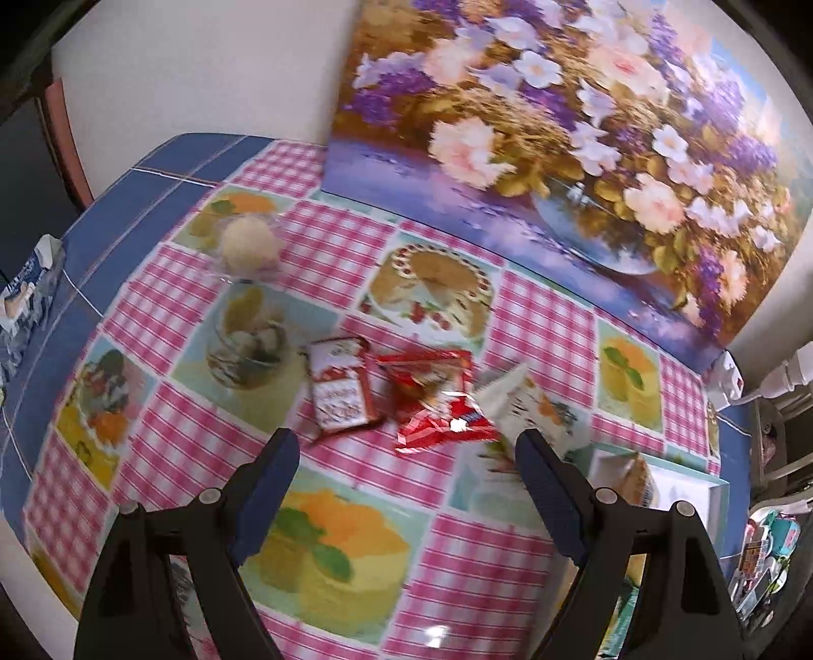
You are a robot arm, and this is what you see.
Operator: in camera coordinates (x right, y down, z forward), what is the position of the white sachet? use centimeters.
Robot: (9.5, 4.2, 23.6)
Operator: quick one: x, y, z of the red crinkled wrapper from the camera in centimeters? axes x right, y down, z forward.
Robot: (2.2, 3.7, 19.6)
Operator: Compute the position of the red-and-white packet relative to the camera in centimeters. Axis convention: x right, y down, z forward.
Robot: (-4.4, 2.8, 21.0)
